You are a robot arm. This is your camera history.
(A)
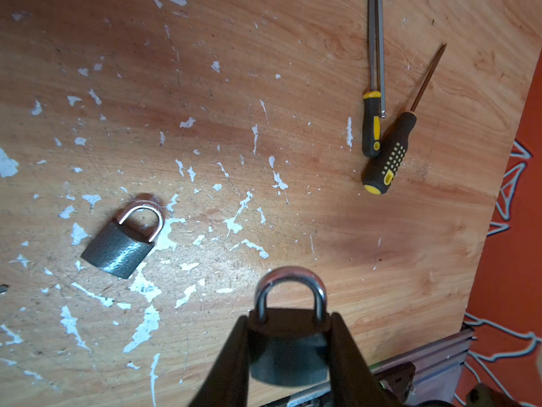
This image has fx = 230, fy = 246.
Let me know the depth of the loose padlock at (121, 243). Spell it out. one hundred sixty-three millimetres
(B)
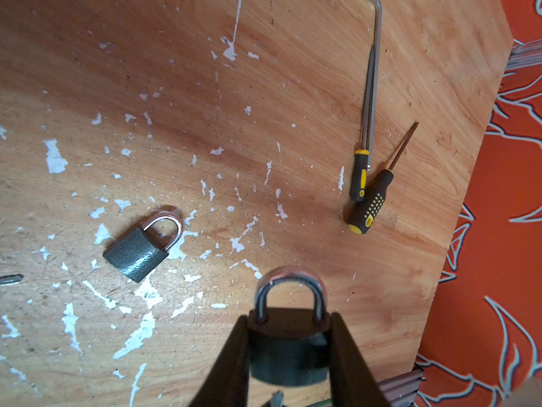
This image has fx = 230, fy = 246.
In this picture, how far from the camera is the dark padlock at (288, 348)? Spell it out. eighty-one millimetres
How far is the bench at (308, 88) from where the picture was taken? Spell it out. two hundred thirty-one millimetres
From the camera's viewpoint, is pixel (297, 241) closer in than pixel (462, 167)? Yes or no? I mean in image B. yes
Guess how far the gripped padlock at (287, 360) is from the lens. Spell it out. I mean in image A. eighty-one millimetres
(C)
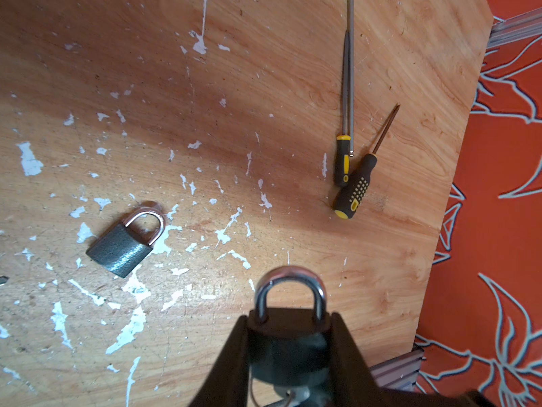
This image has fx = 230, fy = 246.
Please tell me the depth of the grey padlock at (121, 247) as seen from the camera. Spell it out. one hundred eighty-one millimetres
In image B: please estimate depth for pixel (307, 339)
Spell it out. eighty millimetres
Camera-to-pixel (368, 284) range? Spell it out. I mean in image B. three hundred forty-eight millimetres
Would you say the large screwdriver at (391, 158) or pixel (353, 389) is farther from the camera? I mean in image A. the large screwdriver at (391, 158)
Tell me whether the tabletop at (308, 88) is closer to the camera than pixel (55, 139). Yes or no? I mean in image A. no
